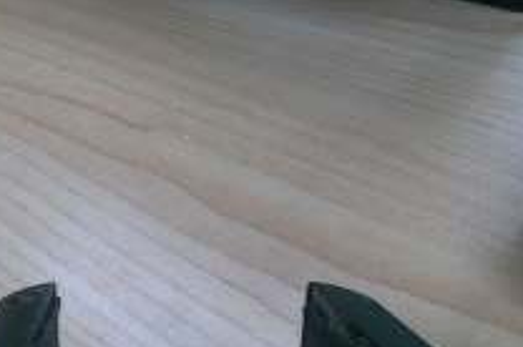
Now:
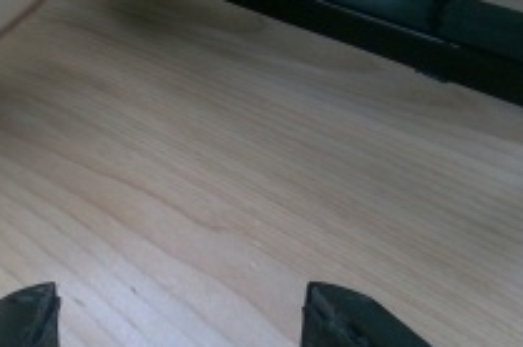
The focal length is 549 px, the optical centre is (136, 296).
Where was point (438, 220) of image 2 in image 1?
[353, 97]
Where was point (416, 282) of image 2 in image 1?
[333, 152]
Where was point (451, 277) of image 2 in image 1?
[366, 144]
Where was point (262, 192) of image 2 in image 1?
[189, 92]
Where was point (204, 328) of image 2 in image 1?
[140, 213]
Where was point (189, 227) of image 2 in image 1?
[122, 130]
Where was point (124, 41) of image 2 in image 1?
out of view
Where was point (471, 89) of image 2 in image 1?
out of view
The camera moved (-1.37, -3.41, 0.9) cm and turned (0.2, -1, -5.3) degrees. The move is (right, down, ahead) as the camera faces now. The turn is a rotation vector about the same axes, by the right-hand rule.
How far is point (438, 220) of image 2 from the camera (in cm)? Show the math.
Match in image 1: (353, 97)
Lens distortion: small
Without the rotation = (353, 97) rotated by (-0.2, 1, 5.3) degrees = (381, 119)
Disparity in y = 119 - 220 = -101 px
Pixels from centre = 119 - 296 = -177 px
Depth = (focal length * move down - pixels from centre * move ahead) / disparity = (549 * (-3.41) - (-177) * 0.9) / (-101) = (-1872.09 - (-159.3)) / (-101) = -1712.79 / (-101) = 17.0 cm
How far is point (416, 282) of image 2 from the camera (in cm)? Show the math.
Match in image 1: (333, 152)
Lens distortion: small
Without the rotation = (333, 152) rotated by (-0.2, 1, 5.3) degrees = (356, 172)
Disparity in y = 172 - 282 = -110 px
Pixels from centre = 172 - 296 = -124 px
Depth = (focal length * move down - pixels from centre * move ahead) / disparity = (549 * (-3.41) - (-124) * 0.9) / (-110) = (-1872.09 - (-111.6)) / (-110) = -1760.49 / (-110) = 16.0 cm
